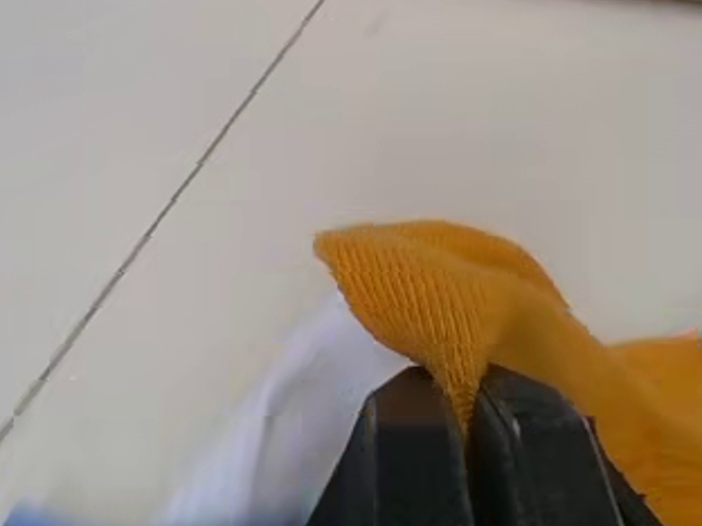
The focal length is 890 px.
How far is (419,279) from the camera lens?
0.302 ft

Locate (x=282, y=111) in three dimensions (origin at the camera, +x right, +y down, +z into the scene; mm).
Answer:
(-21, -47, 279)

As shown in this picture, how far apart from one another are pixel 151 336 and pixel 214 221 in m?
0.04

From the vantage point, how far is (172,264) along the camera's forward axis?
0.24m

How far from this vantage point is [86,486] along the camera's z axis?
0.653 feet

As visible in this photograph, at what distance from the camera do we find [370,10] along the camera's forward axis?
0.31 m

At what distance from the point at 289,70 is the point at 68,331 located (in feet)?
0.38

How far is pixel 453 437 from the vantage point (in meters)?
0.07

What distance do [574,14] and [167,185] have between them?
14.4 centimetres

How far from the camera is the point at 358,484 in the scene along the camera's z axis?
69mm

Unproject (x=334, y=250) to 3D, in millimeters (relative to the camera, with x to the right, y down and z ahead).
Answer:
(-2, -1, 101)

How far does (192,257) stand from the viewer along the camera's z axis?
0.24m

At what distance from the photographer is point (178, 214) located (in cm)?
25.4

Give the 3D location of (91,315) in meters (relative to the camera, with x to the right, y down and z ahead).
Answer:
(-0.068, 0.014, 0.233)

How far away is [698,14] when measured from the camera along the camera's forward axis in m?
0.29
